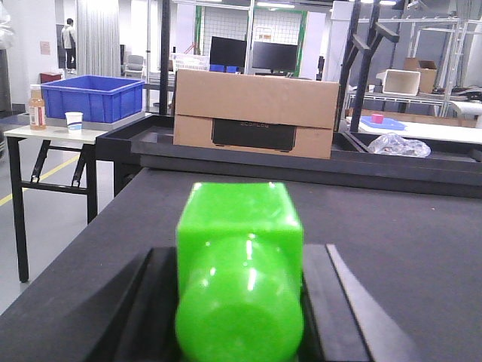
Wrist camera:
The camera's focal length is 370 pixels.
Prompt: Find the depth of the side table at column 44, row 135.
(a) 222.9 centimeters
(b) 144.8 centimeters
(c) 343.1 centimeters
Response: b

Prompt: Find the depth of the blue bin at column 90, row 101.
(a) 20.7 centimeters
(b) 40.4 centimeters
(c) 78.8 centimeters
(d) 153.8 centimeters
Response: d

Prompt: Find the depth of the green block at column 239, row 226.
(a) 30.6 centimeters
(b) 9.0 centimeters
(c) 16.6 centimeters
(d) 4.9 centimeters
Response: b

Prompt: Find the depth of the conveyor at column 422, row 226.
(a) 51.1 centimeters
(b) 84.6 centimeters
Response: b

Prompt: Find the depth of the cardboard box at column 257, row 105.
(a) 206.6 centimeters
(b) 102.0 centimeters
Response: b

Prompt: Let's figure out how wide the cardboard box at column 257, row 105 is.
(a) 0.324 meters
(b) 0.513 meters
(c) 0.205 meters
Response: c

